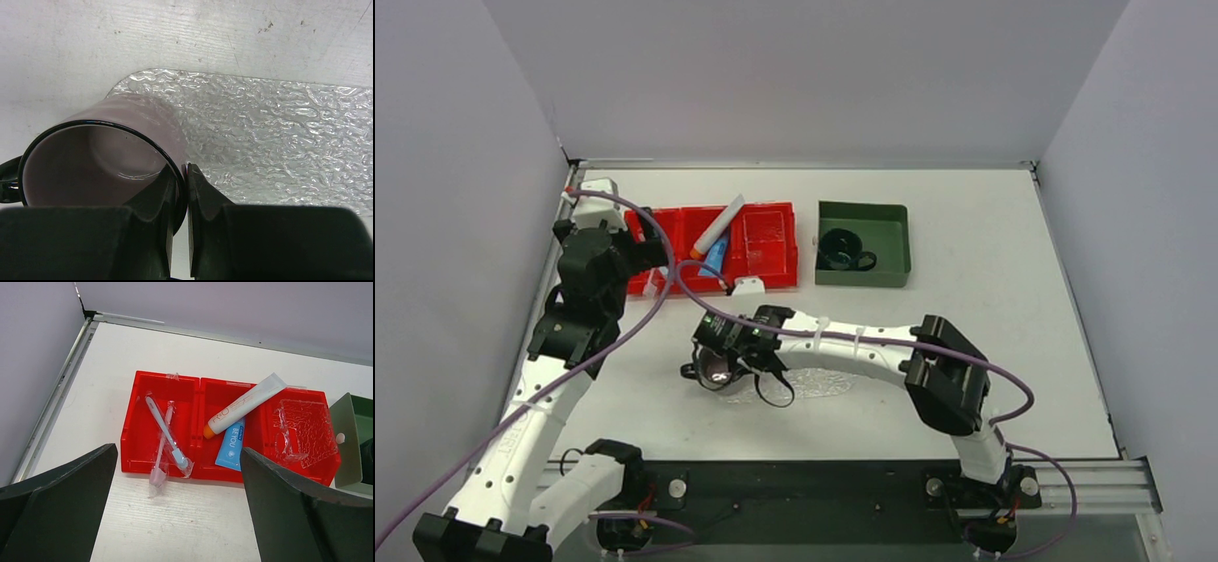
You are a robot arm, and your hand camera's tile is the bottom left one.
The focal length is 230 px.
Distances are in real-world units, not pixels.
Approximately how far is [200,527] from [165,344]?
0.418 m

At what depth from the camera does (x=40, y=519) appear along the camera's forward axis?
2.89 inches

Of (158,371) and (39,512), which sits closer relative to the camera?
(39,512)

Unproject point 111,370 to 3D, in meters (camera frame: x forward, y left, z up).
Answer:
(0.519, 0.169, 0.123)

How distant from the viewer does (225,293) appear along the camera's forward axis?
1.708 feet

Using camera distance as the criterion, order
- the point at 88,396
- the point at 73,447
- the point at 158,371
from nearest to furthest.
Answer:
the point at 73,447 < the point at 88,396 < the point at 158,371

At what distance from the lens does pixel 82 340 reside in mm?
575

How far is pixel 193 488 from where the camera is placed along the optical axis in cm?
41.4

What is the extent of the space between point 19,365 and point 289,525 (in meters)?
0.512

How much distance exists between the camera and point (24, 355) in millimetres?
433

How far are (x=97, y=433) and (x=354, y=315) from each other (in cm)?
62.1

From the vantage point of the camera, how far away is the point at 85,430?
0.450 m

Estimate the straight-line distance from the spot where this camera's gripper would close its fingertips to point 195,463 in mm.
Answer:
235

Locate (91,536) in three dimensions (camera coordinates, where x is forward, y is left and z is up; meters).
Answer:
(0.112, 0.046, -0.055)

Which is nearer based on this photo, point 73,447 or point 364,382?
point 73,447

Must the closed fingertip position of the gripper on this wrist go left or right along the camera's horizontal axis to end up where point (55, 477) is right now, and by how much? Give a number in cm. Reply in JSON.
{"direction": "left", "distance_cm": 4.5}

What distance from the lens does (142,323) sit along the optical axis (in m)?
0.604

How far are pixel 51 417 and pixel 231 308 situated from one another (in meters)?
0.478

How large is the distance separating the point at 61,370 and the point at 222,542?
50.1 centimetres

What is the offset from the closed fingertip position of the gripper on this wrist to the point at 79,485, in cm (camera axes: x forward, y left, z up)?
(-5.0, 4.1, -1.0)

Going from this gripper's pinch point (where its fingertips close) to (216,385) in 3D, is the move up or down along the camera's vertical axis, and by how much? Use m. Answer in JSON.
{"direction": "up", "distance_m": 0.090}

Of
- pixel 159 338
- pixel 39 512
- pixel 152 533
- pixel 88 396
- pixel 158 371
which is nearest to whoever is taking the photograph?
pixel 39 512

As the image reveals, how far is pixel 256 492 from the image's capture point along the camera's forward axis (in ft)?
0.373

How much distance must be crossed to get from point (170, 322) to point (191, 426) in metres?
0.365

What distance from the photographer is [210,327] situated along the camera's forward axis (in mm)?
610

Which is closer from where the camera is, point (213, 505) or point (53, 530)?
point (53, 530)

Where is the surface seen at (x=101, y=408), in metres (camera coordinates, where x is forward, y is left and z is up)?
(0.474, 0.173, 0.032)
